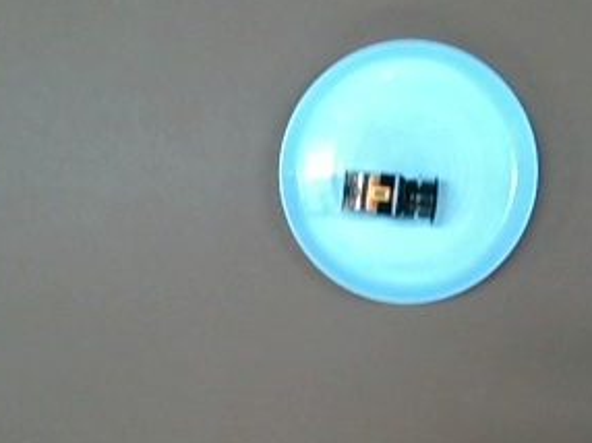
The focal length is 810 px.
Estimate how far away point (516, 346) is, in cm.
60.9
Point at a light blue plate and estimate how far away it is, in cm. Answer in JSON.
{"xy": [404, 106], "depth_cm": 58.4}
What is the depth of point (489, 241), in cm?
59.0
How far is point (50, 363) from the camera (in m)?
0.627
